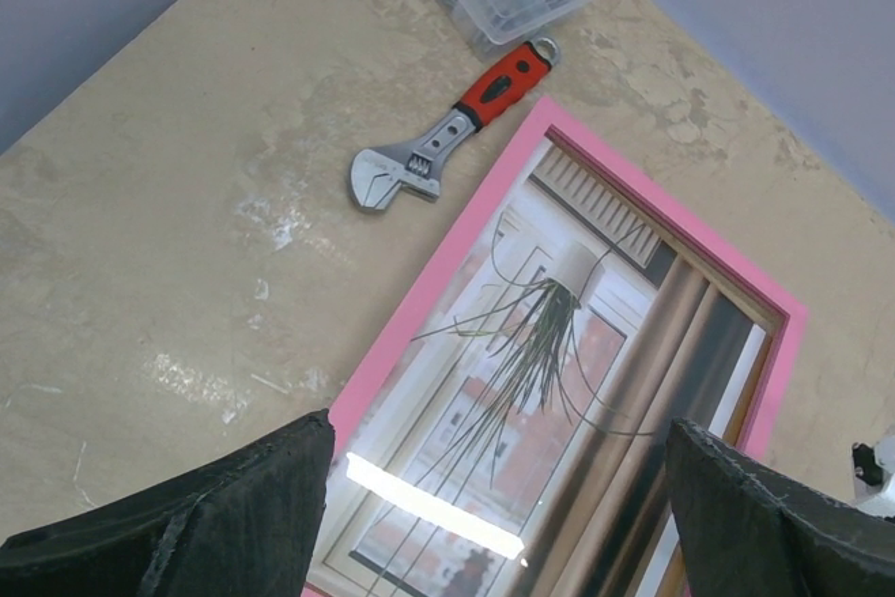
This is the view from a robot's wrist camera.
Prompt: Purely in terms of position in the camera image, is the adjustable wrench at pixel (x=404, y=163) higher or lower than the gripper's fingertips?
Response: Higher.

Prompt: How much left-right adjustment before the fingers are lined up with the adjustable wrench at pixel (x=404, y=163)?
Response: 89 mm to the left.

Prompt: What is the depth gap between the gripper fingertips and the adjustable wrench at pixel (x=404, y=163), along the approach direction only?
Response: 315 mm.

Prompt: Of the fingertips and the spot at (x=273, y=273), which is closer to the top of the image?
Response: The spot at (x=273, y=273).

